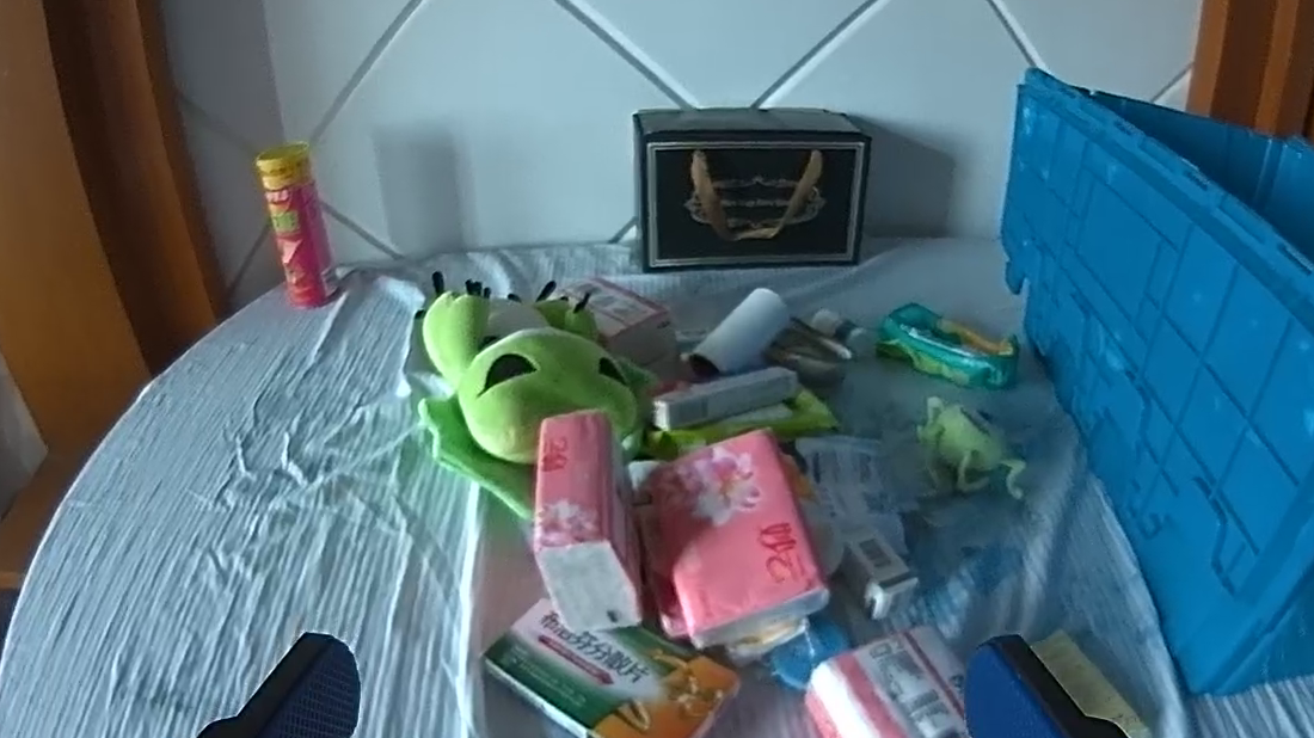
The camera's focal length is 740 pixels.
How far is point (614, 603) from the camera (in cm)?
43.2
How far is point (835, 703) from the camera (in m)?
0.381
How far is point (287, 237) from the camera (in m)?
0.781
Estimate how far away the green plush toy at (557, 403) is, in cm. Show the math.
Physical span ≈ 14.4 cm
Edge pixels: (452, 393), (642, 411)
Span in pixels = √((642 − 452)² + (411 − 393)²) = 191 px
Depth = focal length × physical span ÷ span in pixels = 740 × 14.4 ÷ 191 = 55.8 cm
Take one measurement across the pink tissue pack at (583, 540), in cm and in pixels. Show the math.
Physical span ≈ 13.7 cm
Edge pixels: (568, 414), (595, 630)
Span in pixels = √((595 − 568)² + (630 − 414)²) = 218 px
